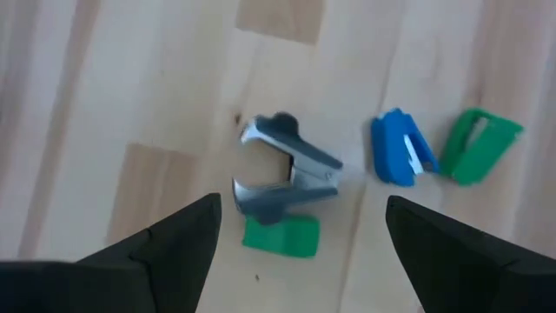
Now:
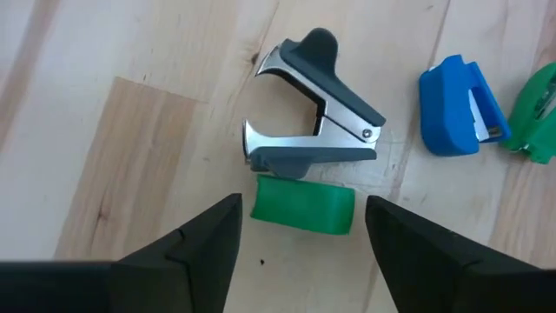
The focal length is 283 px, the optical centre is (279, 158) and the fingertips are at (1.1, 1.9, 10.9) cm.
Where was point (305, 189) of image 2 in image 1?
[282, 226]
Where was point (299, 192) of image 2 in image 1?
[277, 229]
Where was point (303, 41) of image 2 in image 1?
[272, 118]
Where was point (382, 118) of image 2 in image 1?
[340, 163]
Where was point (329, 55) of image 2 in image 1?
[293, 127]
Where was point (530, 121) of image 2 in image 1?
[456, 154]
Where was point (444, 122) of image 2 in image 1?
[387, 162]
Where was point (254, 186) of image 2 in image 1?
[243, 222]
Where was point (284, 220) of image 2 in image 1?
[267, 247]
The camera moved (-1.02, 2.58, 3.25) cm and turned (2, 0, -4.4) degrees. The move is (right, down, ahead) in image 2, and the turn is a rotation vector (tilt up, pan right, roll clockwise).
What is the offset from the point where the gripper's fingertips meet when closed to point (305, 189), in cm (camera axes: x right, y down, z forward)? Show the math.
Same point in image 1: (282, 226)
Lens distortion: small
Without the rotation = (282, 226) rotated by (-2, 0, 4.4) degrees = (276, 237)
Parallax in y = 237 - 189 = 48 px
Pixels from centre = 237 - 158 = 79 px
Depth = (focal length * move down - pixels from centre * move ahead) / parallax = (283 * 2.58 - 79 * 3.25) / 48 = (730.14 - 256.75) / 48 = 473.39 / 48 = 9.9 cm
Right of the camera = (x - centre x) * depth / focal length = (305 - 279) * 9.9 / 283 = 0.9 cm
Down from the camera = (y - centre y) * depth / focal length = (189 - 158) * 9.9 / 283 = 1.1 cm
Offset = (right, down, depth) - fingertips = (0.9, 1.1, 9.9) - (1.1, 1.9, 10.9) = (-0.2, -0.8, -1.0) cm
Is that point where the fingertips would close? maybe
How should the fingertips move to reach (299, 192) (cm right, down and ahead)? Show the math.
Same point in image 1: (277, 229)
Lens distortion: small
Without the rotation = (277, 229) rotated by (-2, 0, 4.4) degrees = (271, 239)
Parallax in y = 239 - 192 = 47 px
Pixels from centre = 239 - 158 = 81 px
Depth = (focal length * move down - pixels from centre * move ahead) / parallax = (283 * 2.58 - 81 * 3.25) / 47 = (730.14 - 263.25) / 47 = 466.89 / 47 = 9.9 cm
Right of the camera = (x - centre x) * depth / focal length = (299 - 279) * 9.9 / 283 = 0.7 cm
Down from the camera = (y - centre y) * depth / focal length = (192 - 158) * 9.9 / 283 = 1.2 cm
Offset = (right, down, depth) - fingertips = (0.7, 1.2, 9.9) - (1.1, 1.9, 10.9) = (-0.4, -0.7, -1.0) cm
Is that point where the fingertips would close? yes
